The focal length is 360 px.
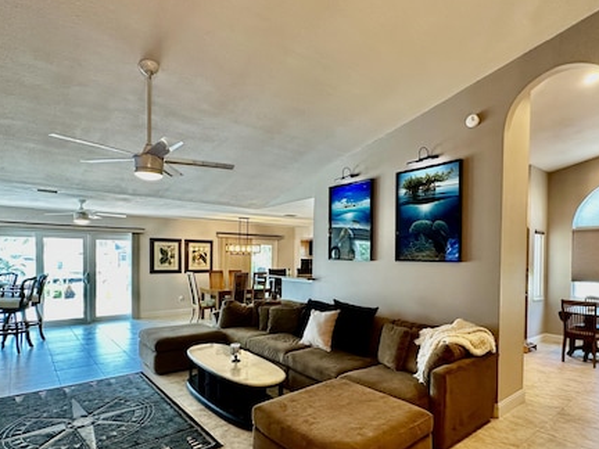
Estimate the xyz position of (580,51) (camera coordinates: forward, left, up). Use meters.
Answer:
(2.86, -2.18, 1.32)

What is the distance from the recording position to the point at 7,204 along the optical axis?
701 centimetres

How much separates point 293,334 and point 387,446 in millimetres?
2650

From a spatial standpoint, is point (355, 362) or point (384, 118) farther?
point (384, 118)

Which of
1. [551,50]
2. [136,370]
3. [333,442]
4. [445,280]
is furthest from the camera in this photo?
[136,370]

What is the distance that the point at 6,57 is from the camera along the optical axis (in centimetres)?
277

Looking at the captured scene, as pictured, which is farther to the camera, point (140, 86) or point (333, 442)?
point (140, 86)

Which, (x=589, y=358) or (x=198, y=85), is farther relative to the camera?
(x=589, y=358)

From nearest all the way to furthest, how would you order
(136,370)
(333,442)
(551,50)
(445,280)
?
1. (333,442)
2. (551,50)
3. (445,280)
4. (136,370)

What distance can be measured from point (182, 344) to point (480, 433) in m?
3.45

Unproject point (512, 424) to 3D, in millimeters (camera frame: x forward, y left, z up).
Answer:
(2950, -1890, -1780)

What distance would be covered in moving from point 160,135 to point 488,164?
3.32 meters

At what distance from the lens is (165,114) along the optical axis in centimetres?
367

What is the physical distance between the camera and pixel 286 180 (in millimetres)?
5699

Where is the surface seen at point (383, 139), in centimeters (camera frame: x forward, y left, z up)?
(441, -101, 99)

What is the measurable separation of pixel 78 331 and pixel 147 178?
5634mm

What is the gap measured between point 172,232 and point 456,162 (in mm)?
7188

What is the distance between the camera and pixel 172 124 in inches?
152

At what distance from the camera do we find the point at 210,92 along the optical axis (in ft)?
11.2

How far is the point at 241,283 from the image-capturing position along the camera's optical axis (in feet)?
25.8

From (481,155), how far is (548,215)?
407 cm

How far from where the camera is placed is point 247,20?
2.63m

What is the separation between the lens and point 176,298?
9.01 meters
